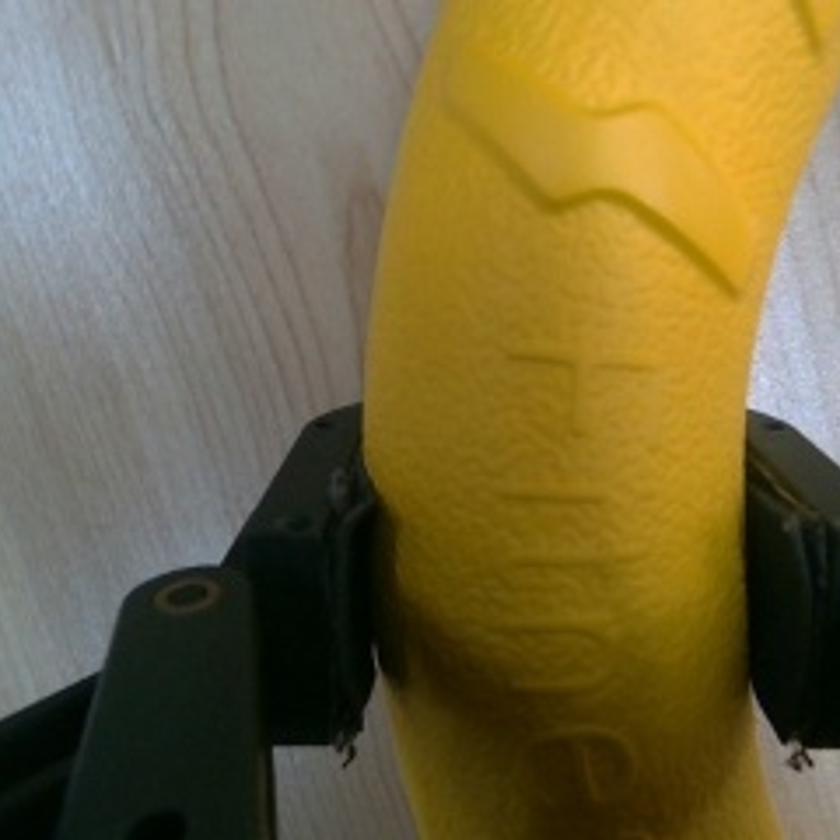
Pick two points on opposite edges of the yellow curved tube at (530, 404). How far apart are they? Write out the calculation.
Physical span ≈ 3.4 cm
Opposite edges: (367, 385), (743, 430)
Span in pixels = √((743 − 367)² + (430 − 385)²) = 379 px
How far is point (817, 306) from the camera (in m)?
0.105
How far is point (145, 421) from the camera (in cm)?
10.9
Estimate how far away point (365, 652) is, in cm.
7.7
